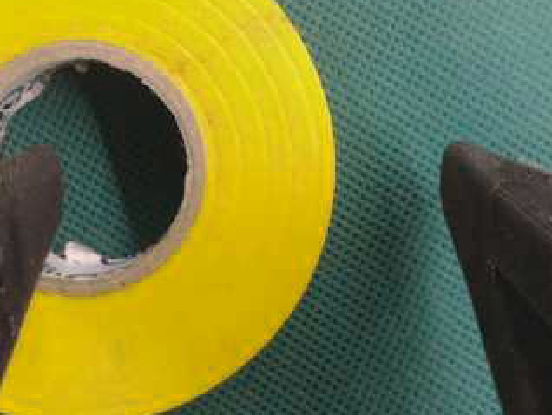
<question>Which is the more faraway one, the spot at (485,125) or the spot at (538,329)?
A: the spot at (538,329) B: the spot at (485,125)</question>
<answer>B: the spot at (485,125)</answer>
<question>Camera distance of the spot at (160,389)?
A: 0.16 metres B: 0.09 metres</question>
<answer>A: 0.16 metres</answer>
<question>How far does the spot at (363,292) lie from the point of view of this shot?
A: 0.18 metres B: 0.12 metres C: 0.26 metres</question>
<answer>A: 0.18 metres</answer>
